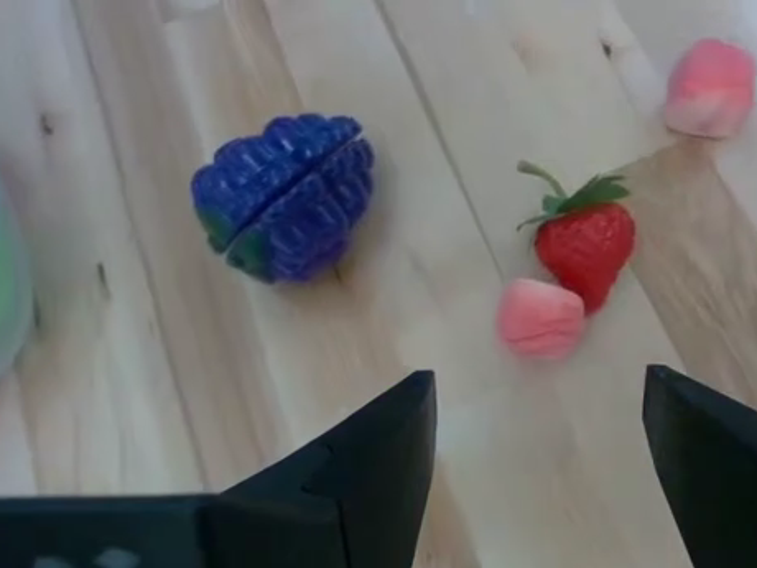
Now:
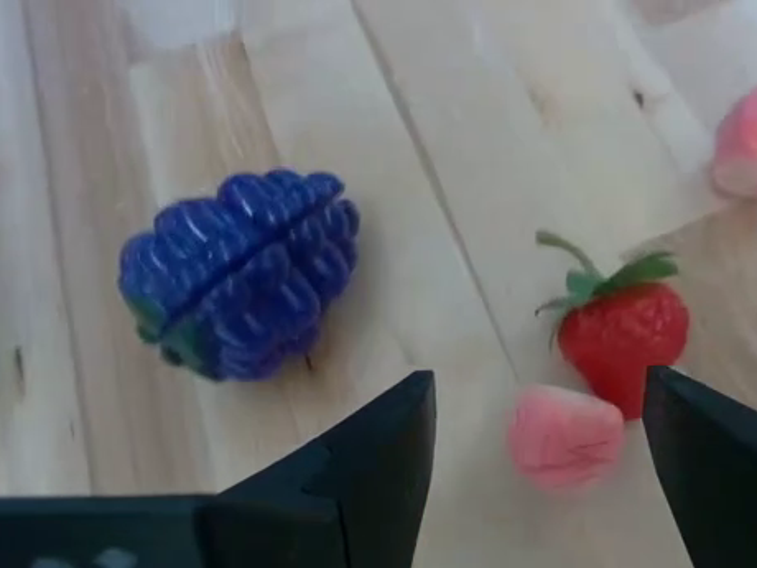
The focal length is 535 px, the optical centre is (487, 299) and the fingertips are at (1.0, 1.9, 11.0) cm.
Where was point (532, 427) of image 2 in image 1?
[513, 311]
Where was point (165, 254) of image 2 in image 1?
[230, 180]
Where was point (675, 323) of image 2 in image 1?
[624, 232]
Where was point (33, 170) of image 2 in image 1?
[91, 116]
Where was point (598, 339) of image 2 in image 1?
[564, 246]
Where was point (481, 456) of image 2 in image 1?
[477, 339]
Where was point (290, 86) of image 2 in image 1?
[307, 39]
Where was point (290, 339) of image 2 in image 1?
[325, 250]
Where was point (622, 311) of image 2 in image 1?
[582, 224]
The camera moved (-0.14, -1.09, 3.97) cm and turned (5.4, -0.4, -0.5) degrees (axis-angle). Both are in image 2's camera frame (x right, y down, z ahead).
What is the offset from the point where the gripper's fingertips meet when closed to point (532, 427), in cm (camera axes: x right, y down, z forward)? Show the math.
Match in image 1: (513, 311)
Lens distortion: small
Corrected for the turn = (513, 311) rotated by (-5.4, 0.4, 0.5) degrees = (517, 362)
Disparity in y = 362 - 427 = -65 px
Pixels from centre = 362 - 299 = 63 px
Depth = (focal length * move down - pixels from centre * move ahead) / disparity = (535 * (-1.09) - 63 * 3.97) / (-65) = (-583.15 - 250.11) / (-65) = -833.26 / (-65) = 12.8 cm
Right of the camera = (x - centre x) * depth / focal length = (532 - 487) * 12.8 / 535 = 1.1 cm
Down from the camera = (y - centre y) * depth / focal length = (427 - 299) * 12.8 / 535 = 3.1 cm
Offset = (right, down, depth) - fingertips = (1.1, 3.1, 12.8) - (1.0, 1.9, 11.0) = (0.1, 1.2, 1.8) cm
Between the fingers? maybe
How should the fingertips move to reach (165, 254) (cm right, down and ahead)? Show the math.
Match in image 1: (230, 180)
Lens distortion: small
Corrected for the turn = (230, 180) rotated by (-5.4, 0.4, 0.5) degrees = (240, 230)
Disparity in x = 240 - 165 = 75 px
Pixels from centre = 240 - 487 = -247 px
Depth = (focal length * move right - pixels from centre * move ahead) / disparity = (535 * (-0.14) - (-247) * 3.97) / 75 = (-74.9 - (-980.59)) / 75 = 905.69 / 75 = 12.1 cm
Right of the camera = (x - centre x) * depth / focal length = (165 - 487) * 12.1 / 535 = -7.3 cm
Down from the camera = (y - centre y) * depth / focal length = (254 - 299) * 12.1 / 535 = -1.0 cm
Offset = (right, down, depth) - fingertips = (-7.3, -1.0, 12.1) - (1.0, 1.9, 11.0) = (-8.3, -2.9, 1.1) cm
Between the fingers? no
